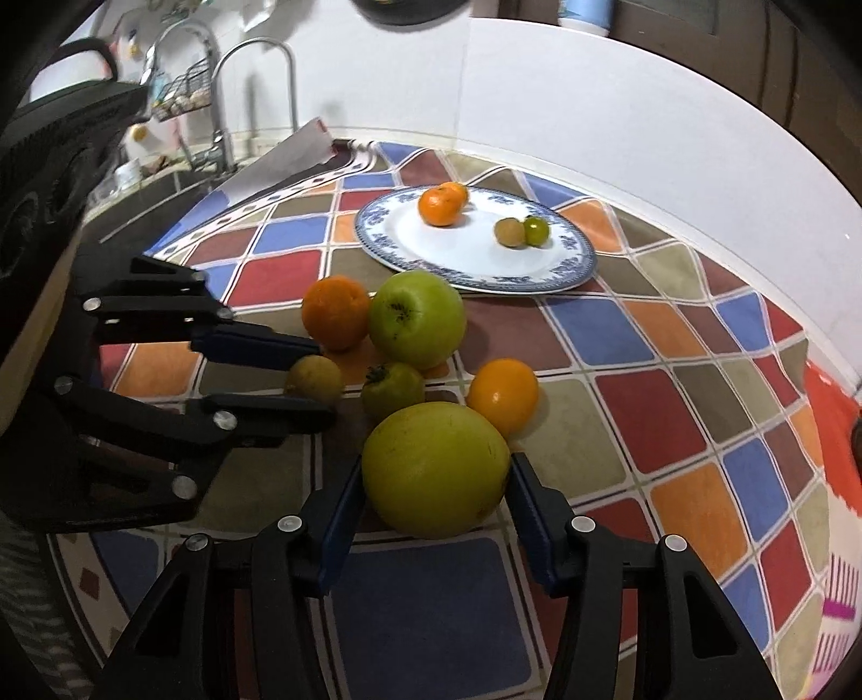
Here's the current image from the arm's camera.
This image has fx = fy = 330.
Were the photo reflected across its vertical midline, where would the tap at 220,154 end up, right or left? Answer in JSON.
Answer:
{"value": "right"}
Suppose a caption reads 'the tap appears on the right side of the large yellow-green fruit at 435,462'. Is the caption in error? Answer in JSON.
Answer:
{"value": "yes"}
